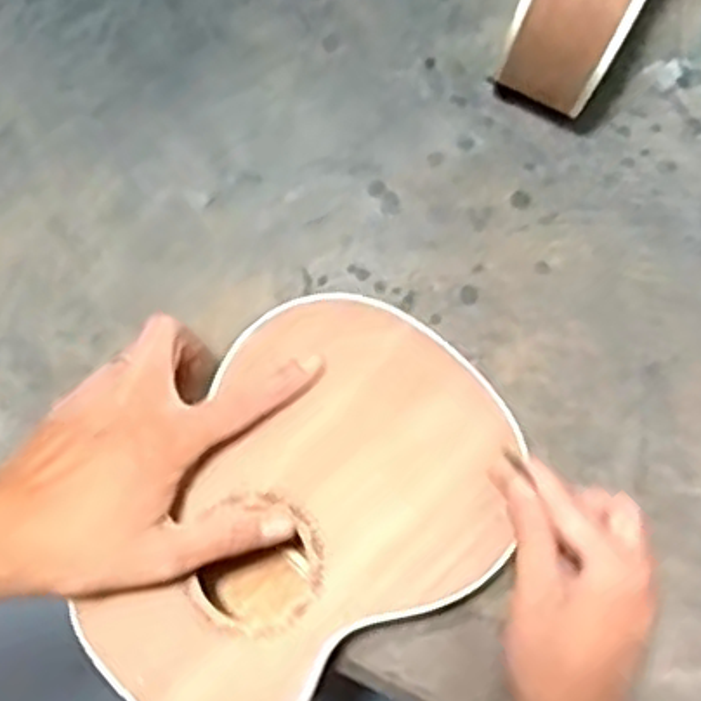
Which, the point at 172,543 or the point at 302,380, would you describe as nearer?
the point at 172,543

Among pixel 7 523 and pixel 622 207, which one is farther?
pixel 622 207

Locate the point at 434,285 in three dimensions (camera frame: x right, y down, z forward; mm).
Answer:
(53, -41, 603)

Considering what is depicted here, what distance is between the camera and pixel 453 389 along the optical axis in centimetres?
51.1

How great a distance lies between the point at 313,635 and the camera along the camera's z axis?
1.553 feet

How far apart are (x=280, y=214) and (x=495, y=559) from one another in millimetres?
260

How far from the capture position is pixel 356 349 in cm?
51.5

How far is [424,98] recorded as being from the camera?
636 millimetres

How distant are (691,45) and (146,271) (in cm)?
39.3

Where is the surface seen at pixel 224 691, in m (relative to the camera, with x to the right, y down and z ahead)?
(-0.060, 0.164, 0.465)

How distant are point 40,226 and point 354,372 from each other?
0.776 feet

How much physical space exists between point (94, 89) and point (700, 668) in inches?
20.19

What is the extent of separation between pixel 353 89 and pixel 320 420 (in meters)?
0.249

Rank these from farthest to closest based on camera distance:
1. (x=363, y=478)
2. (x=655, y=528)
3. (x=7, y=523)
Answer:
(x=655, y=528), (x=363, y=478), (x=7, y=523)

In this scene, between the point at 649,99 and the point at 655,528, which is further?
the point at 649,99

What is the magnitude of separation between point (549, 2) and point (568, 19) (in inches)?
0.55

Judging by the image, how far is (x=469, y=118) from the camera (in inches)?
24.94

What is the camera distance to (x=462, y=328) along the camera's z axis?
1.955 ft

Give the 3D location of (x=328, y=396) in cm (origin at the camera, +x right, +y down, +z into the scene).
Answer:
(-1.1, 2.4, 50.7)

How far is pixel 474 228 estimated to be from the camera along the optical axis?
614 mm

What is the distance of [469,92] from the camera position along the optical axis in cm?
63.9

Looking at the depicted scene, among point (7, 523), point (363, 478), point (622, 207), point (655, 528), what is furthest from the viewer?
point (622, 207)

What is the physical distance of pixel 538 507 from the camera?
47.1cm
